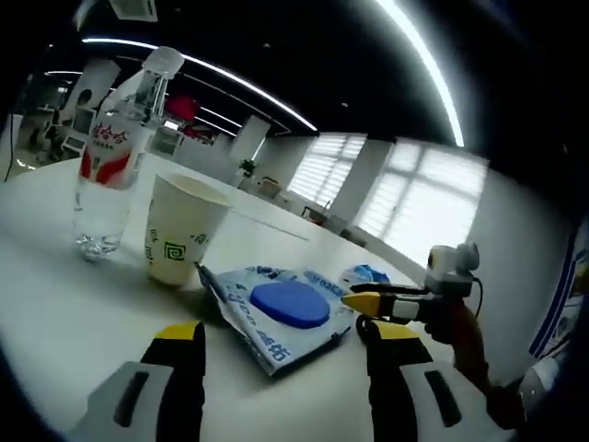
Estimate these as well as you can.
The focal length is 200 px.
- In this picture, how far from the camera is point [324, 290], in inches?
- Close to 10.8 inches.
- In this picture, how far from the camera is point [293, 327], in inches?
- Close to 6.4 inches.
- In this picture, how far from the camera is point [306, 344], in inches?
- Close to 5.3 inches.
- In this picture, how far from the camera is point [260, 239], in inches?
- Close to 16.1 inches.
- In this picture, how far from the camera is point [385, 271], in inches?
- Close to 39.4 inches.
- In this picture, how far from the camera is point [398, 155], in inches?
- Close to 104.0 inches.
